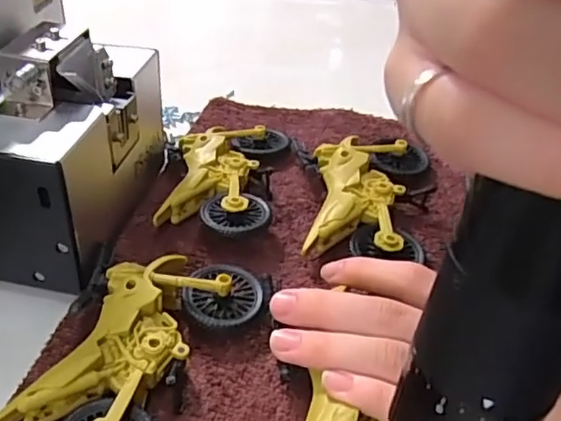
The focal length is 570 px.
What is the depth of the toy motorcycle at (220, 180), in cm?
33.4
